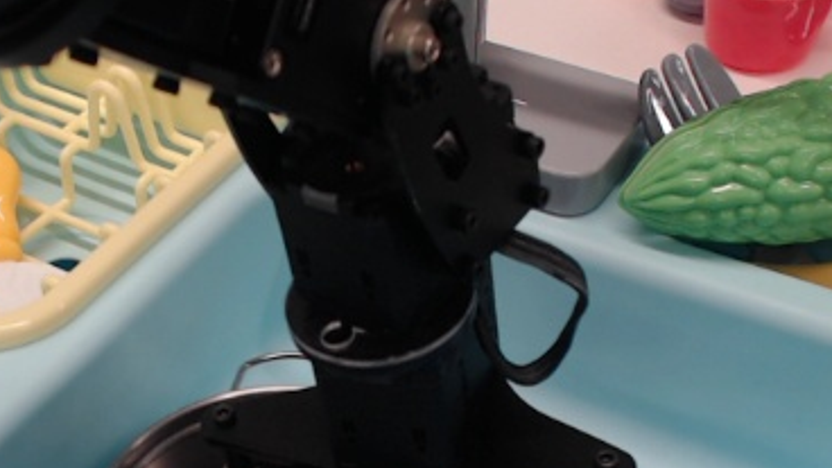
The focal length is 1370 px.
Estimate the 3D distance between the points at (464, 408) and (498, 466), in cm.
1.5
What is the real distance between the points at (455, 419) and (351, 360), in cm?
3.6
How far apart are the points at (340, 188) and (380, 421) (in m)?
0.061
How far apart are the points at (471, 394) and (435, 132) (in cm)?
8.4
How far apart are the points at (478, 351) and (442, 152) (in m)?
0.076
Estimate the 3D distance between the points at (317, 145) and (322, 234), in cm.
1.8
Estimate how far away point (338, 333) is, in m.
0.278
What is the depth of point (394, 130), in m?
0.232
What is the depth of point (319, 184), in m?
0.258
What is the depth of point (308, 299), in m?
0.282
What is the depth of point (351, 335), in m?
0.277
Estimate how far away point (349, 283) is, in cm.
27.0
